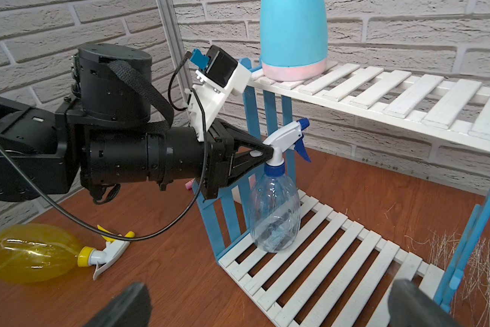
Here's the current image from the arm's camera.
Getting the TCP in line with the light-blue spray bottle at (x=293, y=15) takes 21 mm right and 88 mm up.
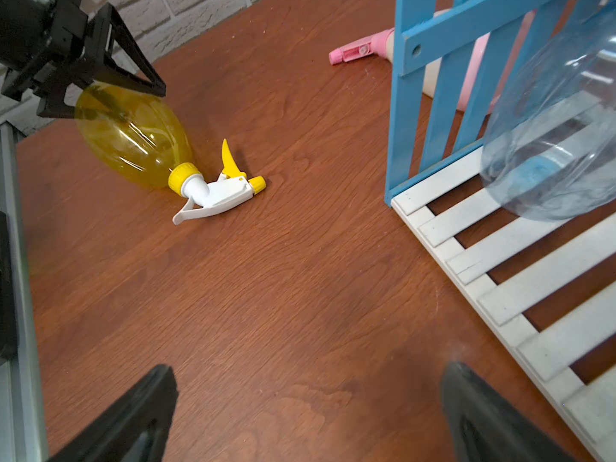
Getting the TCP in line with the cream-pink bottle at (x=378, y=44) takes 82 mm right and 106 mm up.
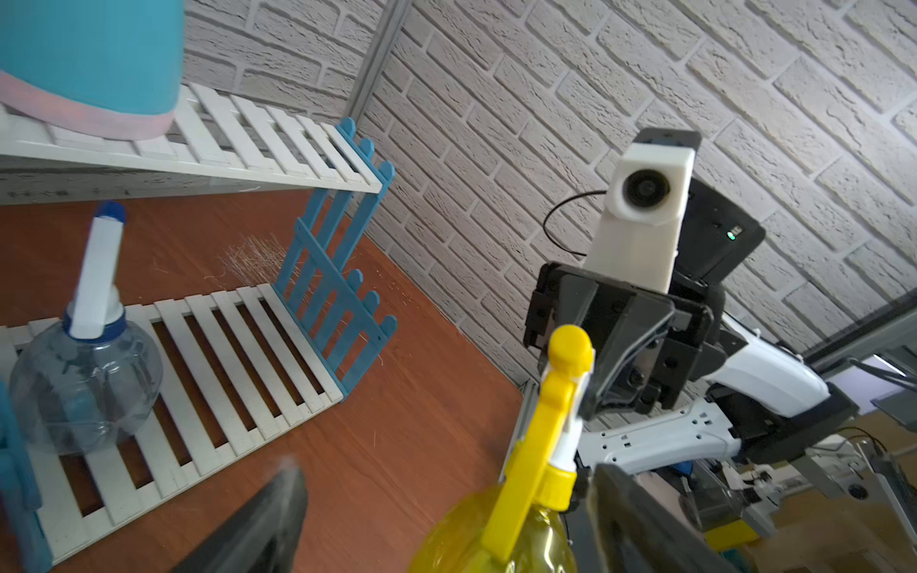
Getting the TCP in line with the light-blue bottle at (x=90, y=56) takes 178 mm left and 115 mm up.
